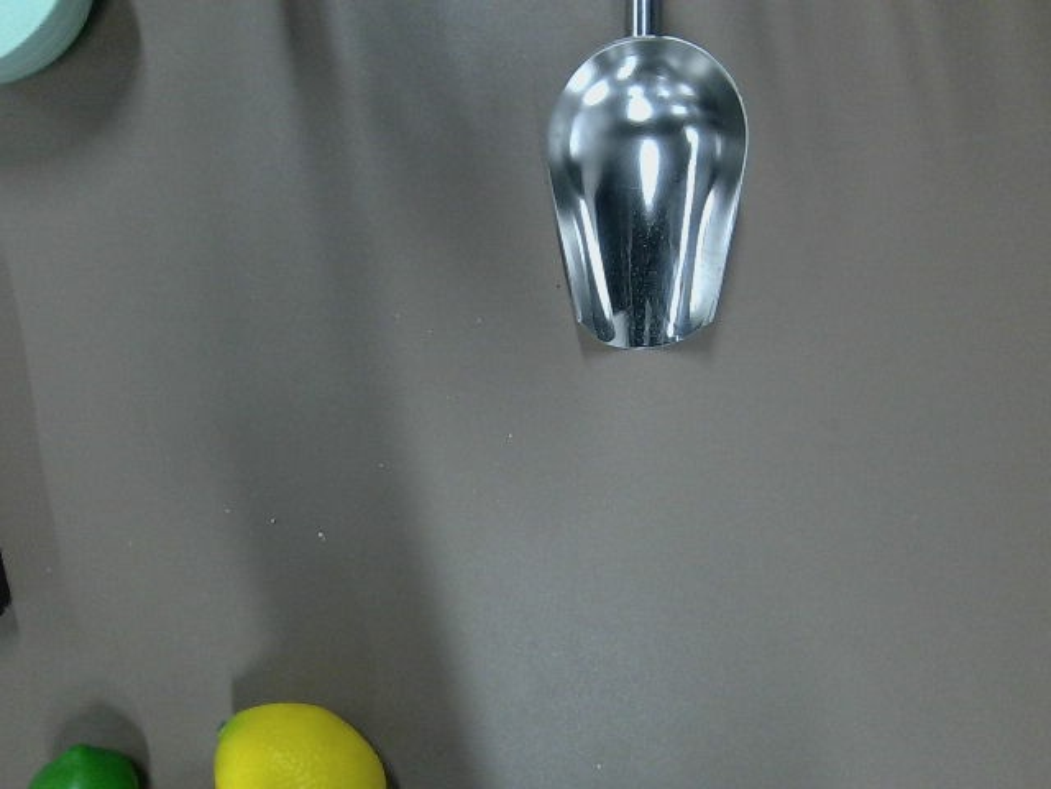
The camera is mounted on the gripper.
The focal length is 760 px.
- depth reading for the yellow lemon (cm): 35.7
